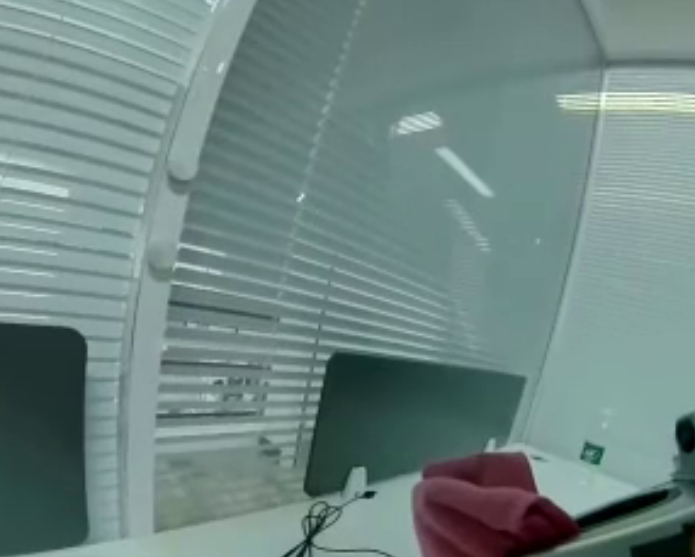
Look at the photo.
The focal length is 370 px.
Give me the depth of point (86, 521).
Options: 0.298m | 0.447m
0.298m

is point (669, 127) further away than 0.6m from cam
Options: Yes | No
Yes

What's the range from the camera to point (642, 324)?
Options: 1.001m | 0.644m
1.001m

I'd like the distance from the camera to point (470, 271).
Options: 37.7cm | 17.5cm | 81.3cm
81.3cm

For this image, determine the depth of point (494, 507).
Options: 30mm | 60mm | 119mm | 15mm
119mm

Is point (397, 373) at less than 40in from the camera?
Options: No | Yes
Yes

